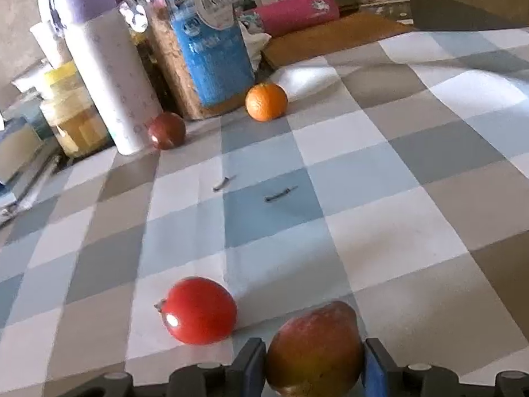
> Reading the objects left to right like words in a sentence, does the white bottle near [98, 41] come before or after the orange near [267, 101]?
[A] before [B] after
A
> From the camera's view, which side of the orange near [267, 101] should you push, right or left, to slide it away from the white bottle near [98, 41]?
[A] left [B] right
A
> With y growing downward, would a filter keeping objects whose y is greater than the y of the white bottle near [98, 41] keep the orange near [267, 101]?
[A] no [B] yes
B
